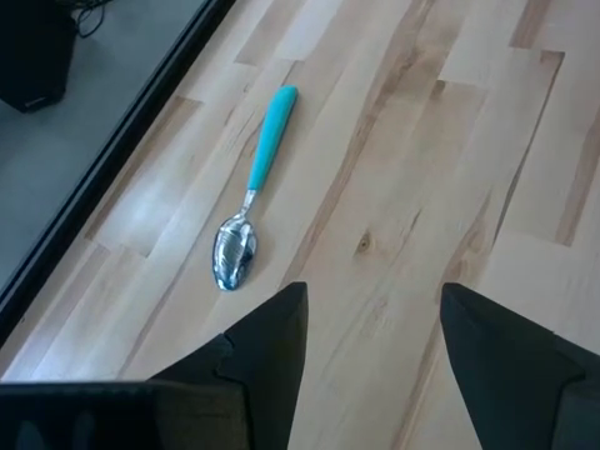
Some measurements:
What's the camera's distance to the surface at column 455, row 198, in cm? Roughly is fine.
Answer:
28
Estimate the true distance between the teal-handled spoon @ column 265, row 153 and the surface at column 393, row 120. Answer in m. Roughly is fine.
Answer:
0.11
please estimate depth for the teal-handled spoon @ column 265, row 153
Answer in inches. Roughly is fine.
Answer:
14
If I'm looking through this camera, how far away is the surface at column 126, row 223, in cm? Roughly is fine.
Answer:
40
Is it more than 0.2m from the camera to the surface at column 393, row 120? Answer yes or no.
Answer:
Yes.
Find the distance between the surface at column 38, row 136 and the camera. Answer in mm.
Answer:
2141
